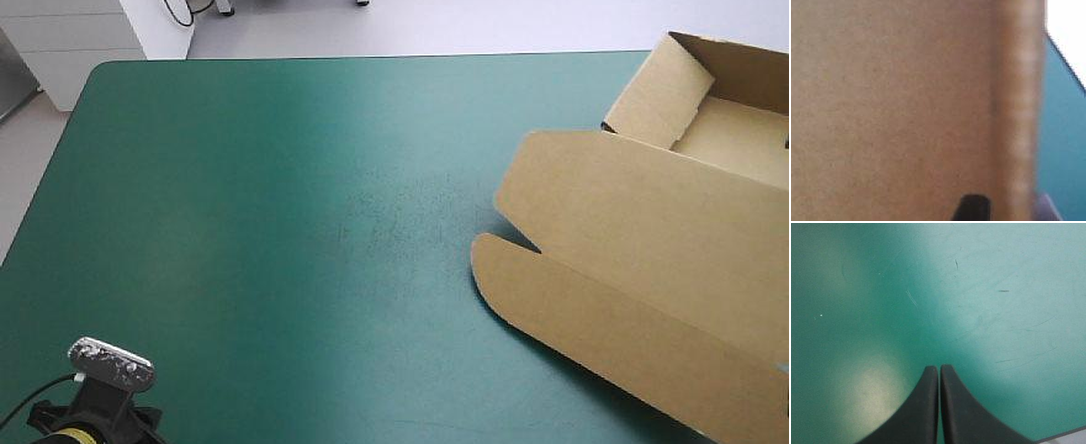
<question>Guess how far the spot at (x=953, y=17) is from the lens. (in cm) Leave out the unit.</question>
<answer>15.2</answer>
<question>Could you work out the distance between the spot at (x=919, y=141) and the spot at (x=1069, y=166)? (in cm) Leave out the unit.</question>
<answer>15.9</answer>
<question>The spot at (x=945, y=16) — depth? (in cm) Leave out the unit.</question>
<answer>15.2</answer>
